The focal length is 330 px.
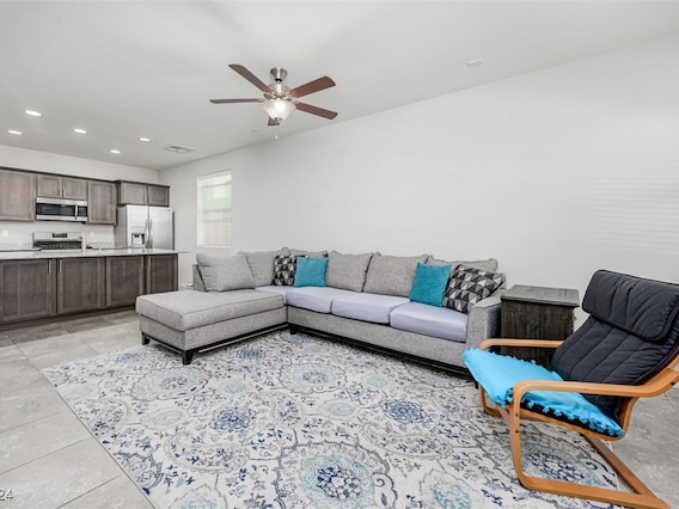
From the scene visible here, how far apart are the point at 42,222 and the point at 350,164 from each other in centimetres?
626

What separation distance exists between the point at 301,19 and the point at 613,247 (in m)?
3.21

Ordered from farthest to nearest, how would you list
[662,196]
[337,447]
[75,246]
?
[75,246] → [662,196] → [337,447]

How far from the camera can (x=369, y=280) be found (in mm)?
3955

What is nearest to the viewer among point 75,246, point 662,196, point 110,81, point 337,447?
point 337,447

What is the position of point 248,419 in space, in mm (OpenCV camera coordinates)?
(-591, 1068, 2104)

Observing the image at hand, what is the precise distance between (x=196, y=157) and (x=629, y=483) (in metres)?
7.34

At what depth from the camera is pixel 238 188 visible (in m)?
6.15

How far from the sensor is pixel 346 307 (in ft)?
11.4

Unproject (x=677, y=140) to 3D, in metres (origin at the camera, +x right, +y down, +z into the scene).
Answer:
(2.71, -0.92, 2.76)

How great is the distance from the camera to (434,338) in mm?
2900

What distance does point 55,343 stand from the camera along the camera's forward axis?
137 inches

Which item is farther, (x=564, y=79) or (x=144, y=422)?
(x=564, y=79)

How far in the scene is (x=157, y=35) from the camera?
8.47 feet

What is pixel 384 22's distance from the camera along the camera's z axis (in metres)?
2.51

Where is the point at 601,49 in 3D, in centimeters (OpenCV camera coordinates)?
(227, -178, 295)

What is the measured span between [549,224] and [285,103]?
2742 mm

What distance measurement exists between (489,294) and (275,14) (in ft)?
9.37

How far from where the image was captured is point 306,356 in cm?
325

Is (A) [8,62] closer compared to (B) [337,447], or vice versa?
(B) [337,447]

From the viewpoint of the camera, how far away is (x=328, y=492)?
1.53m

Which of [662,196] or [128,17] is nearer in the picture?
[128,17]

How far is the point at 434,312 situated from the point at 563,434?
4.08 feet
